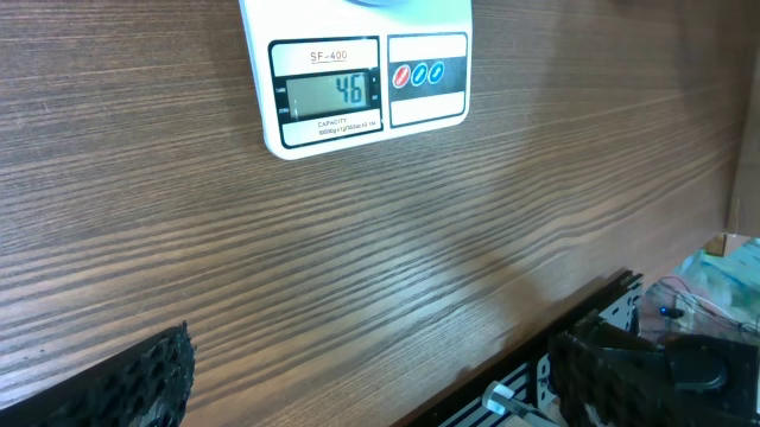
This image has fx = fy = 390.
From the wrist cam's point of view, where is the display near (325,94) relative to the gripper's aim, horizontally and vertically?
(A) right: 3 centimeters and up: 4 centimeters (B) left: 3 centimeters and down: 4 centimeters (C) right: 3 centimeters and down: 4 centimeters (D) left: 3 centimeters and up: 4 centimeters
(D) left: 3 centimeters and up: 4 centimeters
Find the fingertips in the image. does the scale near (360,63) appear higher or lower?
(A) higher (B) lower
(A) higher
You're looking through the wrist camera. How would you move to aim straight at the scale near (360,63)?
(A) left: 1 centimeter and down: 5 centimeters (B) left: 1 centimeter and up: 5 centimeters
(B) left: 1 centimeter and up: 5 centimeters
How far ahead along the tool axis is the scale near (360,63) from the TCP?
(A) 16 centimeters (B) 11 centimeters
(A) 16 centimeters
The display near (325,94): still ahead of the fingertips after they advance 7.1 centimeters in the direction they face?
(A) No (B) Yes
(B) Yes
